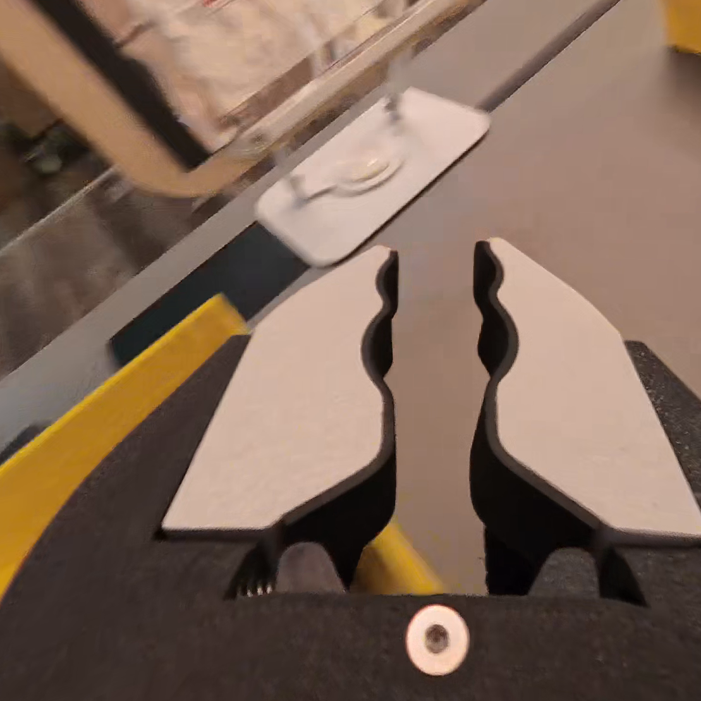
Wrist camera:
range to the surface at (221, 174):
35.8 cm
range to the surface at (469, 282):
38.0 cm
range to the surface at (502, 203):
40.4 cm
